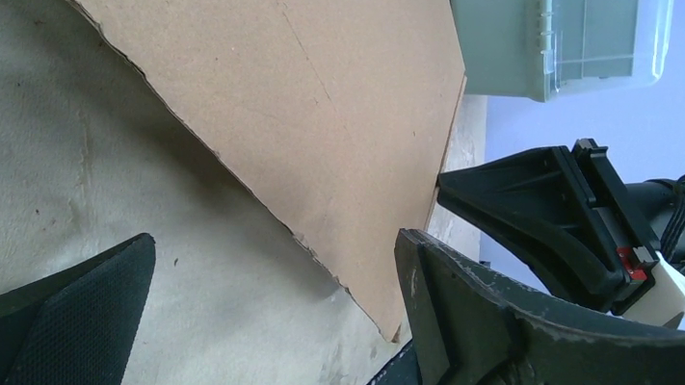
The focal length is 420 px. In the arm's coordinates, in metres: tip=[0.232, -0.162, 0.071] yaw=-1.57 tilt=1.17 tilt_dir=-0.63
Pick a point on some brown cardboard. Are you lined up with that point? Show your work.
Brown cardboard: pixel (283, 32)
Where the gripper would land, going straight down: (167, 221)
Error right in the image ≈ 0.010 m
Error up in the image ≈ 0.077 m
Image right, in the arm's axes = (cos(yaw), sin(yaw)) = (cos(-1.57), sin(-1.57)) = (0.001, -1.000)
Image up, in the arm's axes = (-sin(yaw), cos(yaw)) = (1.000, 0.001)
Move = error right × image right + error up × image up = 0.010 × (0.001, -1.000) + 0.077 × (1.000, 0.001) = (0.077, -0.010) m
Goal = tip + move = (0.232, -0.162) + (0.077, -0.010) = (0.309, -0.172) m
Distance to move = √(0.077² + (-0.010)²) = 0.078 m
Lined up (within 0.02 m)? 0.078 ≥ 0.02, so no
